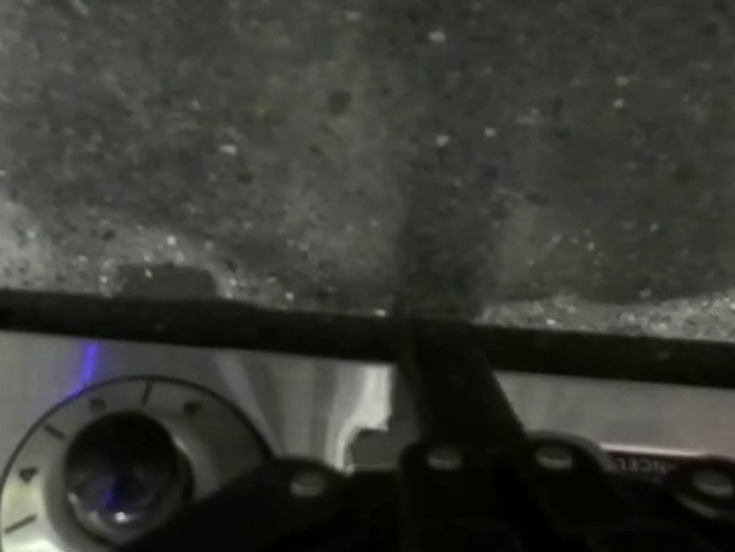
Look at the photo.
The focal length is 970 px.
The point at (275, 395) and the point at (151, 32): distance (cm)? approx. 7.6 cm
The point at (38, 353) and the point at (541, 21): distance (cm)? approx. 11.4 cm
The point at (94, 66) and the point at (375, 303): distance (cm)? approx. 7.8 cm
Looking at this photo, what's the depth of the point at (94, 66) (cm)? approx. 14.8 cm
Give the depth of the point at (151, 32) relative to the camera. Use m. approx. 0.142 m
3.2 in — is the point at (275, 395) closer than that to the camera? no
